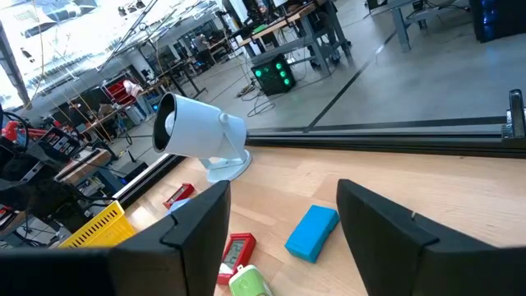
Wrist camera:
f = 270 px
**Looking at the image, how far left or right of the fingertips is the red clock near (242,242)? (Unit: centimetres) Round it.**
4 cm left, approximately.

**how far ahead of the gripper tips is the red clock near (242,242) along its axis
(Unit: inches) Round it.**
About 7 in.

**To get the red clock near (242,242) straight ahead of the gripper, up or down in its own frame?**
It's down in the gripper's frame.

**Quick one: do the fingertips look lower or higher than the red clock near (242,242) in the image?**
In the image, the fingertips appear higher than the red clock near (242,242).

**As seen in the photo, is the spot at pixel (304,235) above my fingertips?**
No.

